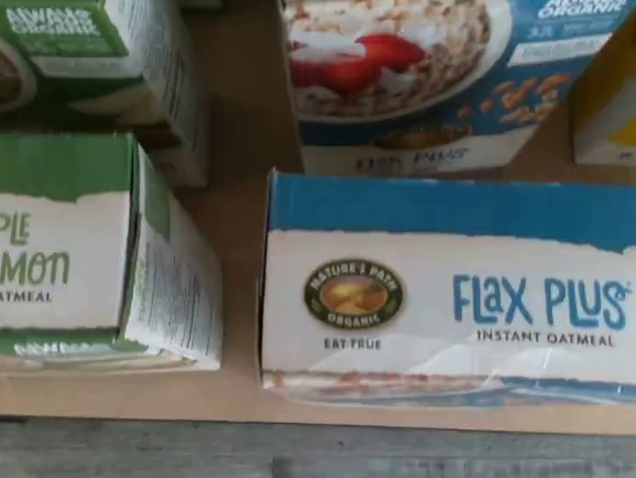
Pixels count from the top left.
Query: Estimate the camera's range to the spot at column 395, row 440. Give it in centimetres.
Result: 46
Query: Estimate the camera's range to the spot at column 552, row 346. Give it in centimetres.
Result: 19
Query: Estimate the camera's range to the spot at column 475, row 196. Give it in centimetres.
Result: 20
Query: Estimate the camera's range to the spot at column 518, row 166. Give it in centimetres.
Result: 42
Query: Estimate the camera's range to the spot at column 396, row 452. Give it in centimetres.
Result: 46
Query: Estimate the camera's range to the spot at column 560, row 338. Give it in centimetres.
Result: 19
